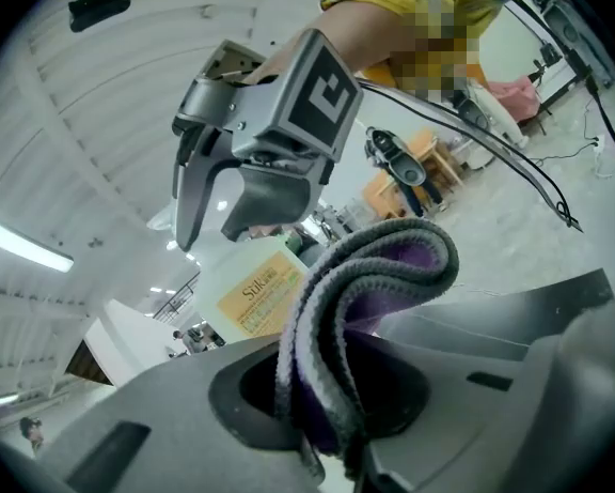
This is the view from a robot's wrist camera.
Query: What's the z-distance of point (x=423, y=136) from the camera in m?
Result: 2.08
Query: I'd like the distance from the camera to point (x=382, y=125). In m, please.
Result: 2.68
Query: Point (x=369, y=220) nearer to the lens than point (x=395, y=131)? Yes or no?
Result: no
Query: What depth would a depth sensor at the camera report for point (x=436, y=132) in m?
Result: 2.09
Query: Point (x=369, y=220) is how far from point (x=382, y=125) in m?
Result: 2.31
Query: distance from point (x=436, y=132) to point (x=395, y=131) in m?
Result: 0.79
